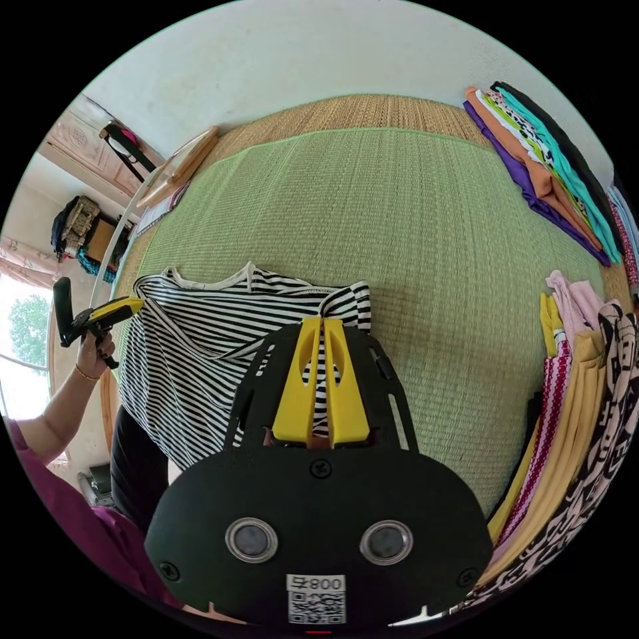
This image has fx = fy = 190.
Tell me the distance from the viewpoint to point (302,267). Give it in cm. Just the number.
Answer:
25.4
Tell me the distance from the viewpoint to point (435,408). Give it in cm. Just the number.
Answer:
17.2
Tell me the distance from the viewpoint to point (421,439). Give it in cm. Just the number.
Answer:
16.8
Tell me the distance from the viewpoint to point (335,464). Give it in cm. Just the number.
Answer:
4.6
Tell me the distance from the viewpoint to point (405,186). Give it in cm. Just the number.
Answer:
23.2
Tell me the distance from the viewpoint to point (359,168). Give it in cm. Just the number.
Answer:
26.0
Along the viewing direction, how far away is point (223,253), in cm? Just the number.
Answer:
31.1
